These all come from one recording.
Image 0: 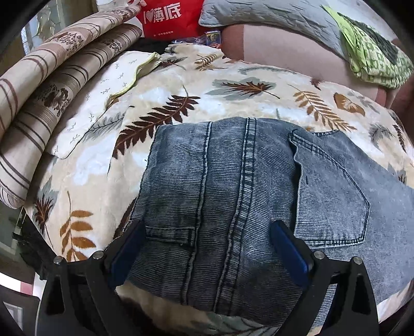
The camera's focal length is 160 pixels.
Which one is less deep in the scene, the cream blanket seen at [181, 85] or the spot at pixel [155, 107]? spot at pixel [155, 107]
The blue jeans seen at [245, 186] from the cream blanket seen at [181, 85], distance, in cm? 27.0
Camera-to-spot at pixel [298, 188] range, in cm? 11.7
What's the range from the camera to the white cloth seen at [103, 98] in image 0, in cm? 28.9
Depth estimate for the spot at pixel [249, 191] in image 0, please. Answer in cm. 11.4
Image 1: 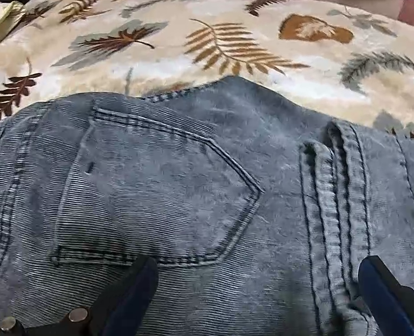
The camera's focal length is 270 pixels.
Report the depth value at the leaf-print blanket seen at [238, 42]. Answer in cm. 34.0
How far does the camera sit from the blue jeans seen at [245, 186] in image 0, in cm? 11.6
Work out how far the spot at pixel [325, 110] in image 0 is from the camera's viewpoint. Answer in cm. 24.8
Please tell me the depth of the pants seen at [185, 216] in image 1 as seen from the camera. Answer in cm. 16.9
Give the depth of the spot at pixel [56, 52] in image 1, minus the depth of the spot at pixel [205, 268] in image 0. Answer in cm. 25.0
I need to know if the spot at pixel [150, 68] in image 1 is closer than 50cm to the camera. Yep.
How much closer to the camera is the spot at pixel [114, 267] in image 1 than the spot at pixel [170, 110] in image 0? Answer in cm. 10.8
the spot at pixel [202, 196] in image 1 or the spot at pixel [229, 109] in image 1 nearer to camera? spot at pixel [202, 196] in image 1
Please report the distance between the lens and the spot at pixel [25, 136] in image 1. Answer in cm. 17.1
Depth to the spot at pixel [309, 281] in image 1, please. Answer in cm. 14.3
